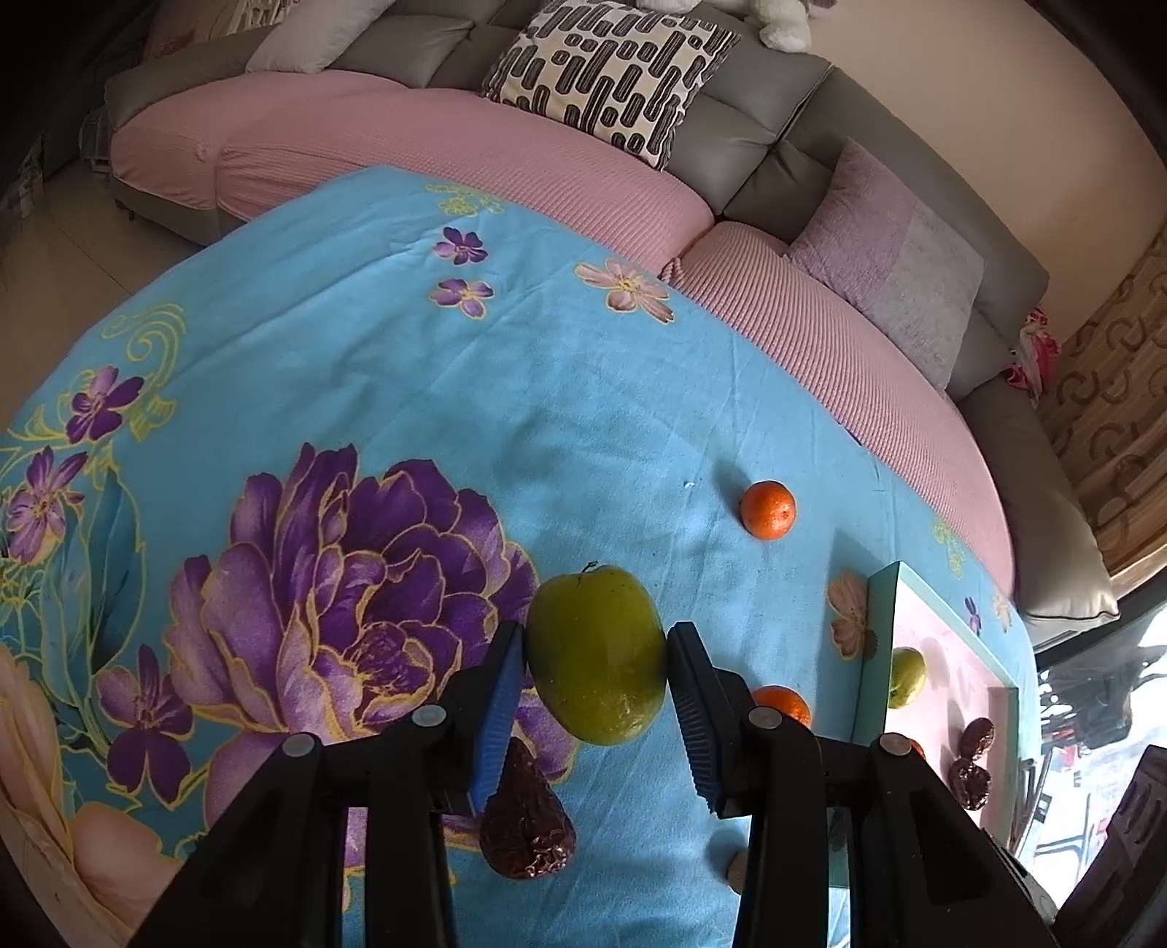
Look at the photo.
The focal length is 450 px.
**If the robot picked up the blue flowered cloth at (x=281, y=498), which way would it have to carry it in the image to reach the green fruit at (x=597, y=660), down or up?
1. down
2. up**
1.

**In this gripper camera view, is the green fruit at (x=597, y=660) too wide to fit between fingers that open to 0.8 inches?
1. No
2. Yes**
2.

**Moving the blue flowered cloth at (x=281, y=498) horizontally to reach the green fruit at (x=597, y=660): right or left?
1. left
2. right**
2.

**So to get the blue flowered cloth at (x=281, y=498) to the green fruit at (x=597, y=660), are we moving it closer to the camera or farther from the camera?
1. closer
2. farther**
1.

